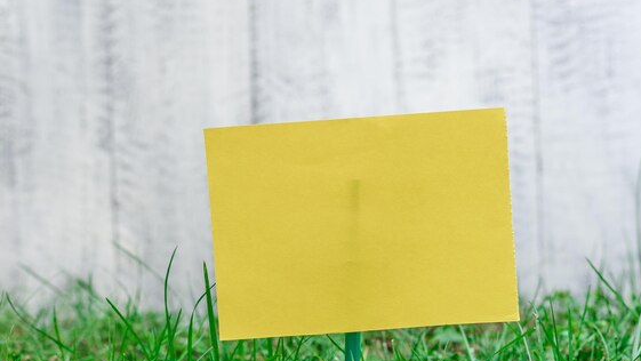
<question>Estimate how far from the lens the blank yellow card is. Measure in inches. Tell me briefly.</question>
<answer>Maybe 14.4 inches.</answer>
<question>Compute the depth of the surface at (450, 213) in camera coordinates. Measure in inches. Answer in a sentence.</question>
<answer>The depth is 14.5 inches.</answer>
<question>Could you check if the surface at (219, 167) is closer to the camera than 20 inches? (Y/N)</question>
<answer>Y</answer>
<question>How far into the scene is the surface at (406, 133), counting from the camera in inches? Answer in a sentence.</question>
<answer>Its depth is about 14.4 inches.</answer>
